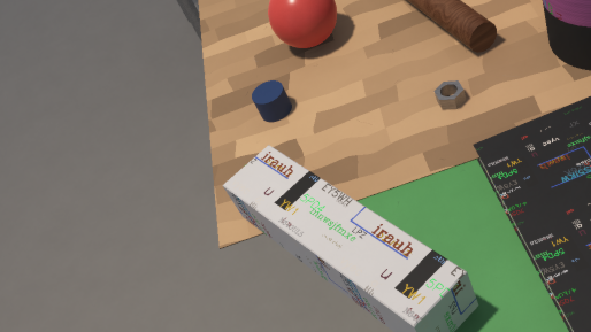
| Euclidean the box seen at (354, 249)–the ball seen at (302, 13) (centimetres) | 24 |
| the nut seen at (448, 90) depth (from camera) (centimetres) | 59 |
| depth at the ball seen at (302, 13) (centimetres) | 65 |
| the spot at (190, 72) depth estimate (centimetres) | 216 |
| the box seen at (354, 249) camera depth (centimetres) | 48 |
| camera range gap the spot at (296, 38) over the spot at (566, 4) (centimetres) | 13 |
